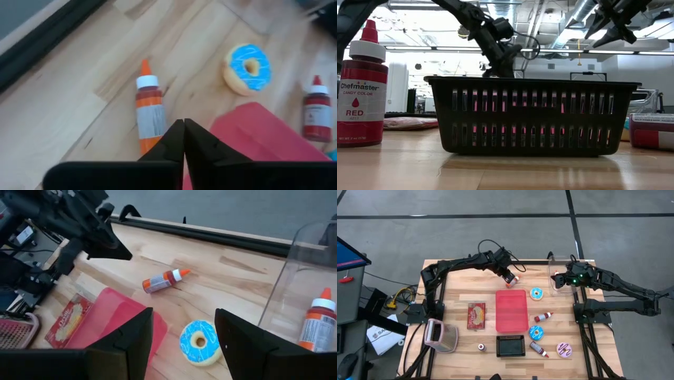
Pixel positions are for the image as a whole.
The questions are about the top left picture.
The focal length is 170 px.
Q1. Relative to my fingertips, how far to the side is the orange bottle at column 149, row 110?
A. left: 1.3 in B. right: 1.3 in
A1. A.

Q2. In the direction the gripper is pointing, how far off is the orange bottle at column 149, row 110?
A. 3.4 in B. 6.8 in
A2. A.

